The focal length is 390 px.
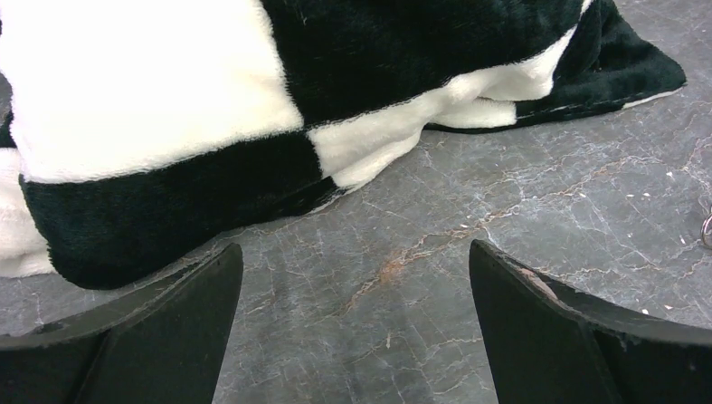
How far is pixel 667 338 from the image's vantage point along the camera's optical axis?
62 mm

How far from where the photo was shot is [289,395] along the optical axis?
179 millimetres

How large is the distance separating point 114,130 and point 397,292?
0.145 meters

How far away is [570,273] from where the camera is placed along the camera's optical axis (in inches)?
8.31

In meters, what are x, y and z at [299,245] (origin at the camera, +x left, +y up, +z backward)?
(0.032, -0.024, -0.217)

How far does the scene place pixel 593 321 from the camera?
0.251ft

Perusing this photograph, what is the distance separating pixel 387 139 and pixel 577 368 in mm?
124

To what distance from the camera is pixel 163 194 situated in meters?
0.148

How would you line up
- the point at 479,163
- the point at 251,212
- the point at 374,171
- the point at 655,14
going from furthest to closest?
the point at 655,14
the point at 479,163
the point at 374,171
the point at 251,212

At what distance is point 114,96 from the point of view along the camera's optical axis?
0.131m

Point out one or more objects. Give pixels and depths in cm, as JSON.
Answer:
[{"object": "checkered cloth", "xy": [151, 83], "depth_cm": 12.8}]

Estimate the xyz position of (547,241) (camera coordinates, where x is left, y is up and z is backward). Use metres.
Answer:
(-0.109, -0.022, -0.221)

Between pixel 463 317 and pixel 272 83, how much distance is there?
145mm

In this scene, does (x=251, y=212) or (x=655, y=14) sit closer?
(x=251, y=212)

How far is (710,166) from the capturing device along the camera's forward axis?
0.248 m

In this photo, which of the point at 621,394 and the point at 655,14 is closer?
the point at 621,394

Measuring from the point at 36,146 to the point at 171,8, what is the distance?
0.081 meters

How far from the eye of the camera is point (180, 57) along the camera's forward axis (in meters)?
0.124
